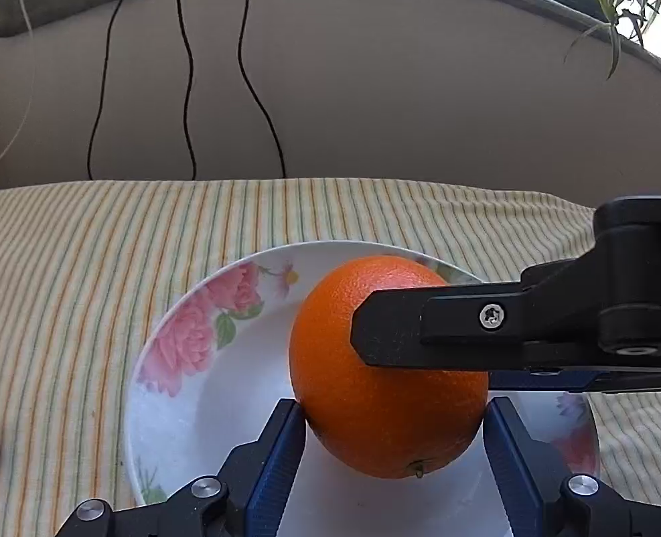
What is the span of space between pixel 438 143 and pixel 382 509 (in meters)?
0.432

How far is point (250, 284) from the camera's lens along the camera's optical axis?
0.184m

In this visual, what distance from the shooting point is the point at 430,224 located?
0.285m

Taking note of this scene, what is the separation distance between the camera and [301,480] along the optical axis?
0.137 metres

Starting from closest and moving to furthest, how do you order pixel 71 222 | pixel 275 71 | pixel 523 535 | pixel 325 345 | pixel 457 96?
pixel 523 535, pixel 325 345, pixel 71 222, pixel 275 71, pixel 457 96

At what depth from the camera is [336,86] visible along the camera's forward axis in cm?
41.1

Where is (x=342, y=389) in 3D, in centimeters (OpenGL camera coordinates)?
(0.3, -3.1, -10.2)

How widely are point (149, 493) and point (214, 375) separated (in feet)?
0.194

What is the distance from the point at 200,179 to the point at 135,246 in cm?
23.5

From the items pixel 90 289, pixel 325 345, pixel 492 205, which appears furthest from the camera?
pixel 492 205

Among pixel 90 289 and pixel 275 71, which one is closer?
pixel 90 289

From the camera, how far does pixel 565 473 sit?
0.072 meters

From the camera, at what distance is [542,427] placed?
0.470 ft

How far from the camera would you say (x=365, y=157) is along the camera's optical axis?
1.564 ft

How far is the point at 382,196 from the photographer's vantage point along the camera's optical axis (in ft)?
0.999

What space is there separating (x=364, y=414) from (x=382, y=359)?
0.057ft

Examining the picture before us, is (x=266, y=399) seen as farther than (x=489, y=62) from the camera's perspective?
No

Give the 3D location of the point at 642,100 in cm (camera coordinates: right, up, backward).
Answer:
(43.4, 25.9, -43.2)

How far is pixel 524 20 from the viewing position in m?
0.368

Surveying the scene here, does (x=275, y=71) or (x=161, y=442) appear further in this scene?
(x=275, y=71)

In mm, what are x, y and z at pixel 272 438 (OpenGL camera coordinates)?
(-15, -42, -95)

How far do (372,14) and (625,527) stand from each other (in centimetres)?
43.8

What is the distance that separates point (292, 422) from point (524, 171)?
51.8cm
